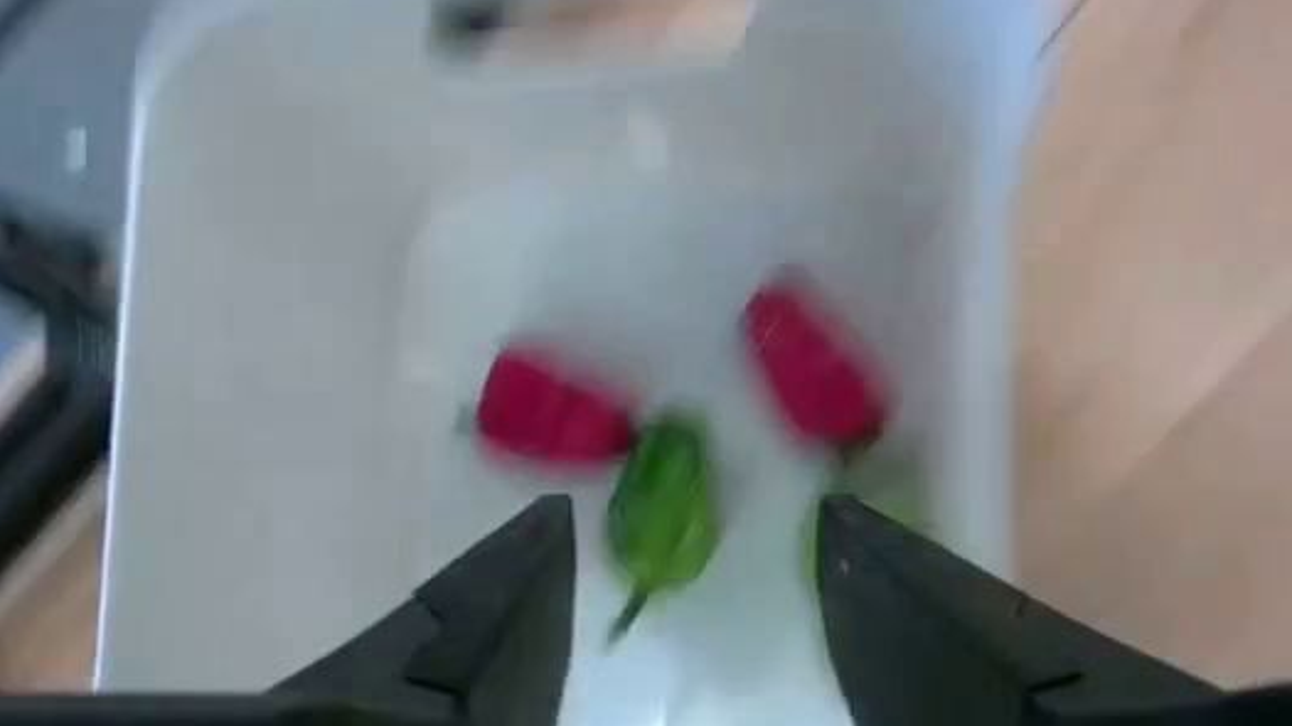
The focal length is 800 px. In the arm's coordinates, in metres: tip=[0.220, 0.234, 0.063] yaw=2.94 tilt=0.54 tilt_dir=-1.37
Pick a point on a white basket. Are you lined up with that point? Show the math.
White basket: pixel (237, 318)
Where the gripper would land: (751, 528)
Error right in the picture ≈ -0.084 m
Error up in the picture ≈ 0.038 m
Picture right, in the arm's axes = (cos(yaw), sin(yaw)) = (cos(2.94), sin(2.94)) = (-0.980, 0.200)
Picture up, in the arm's axes = (-sin(yaw), cos(yaw)) = (-0.200, -0.980)
Move = error right × picture right + error up × picture up = -0.084 × (-0.980, 0.200) + 0.038 × (-0.200, -0.980) = (0.075, -0.054) m
Goal = tip + move = (0.220, 0.234) + (0.075, -0.054) = (0.295, 0.180) m
Distance to move = √(0.075² + (-0.054)²) = 0.092 m
Lined up (within 0.02 m)? 0.092 ≥ 0.02, so no
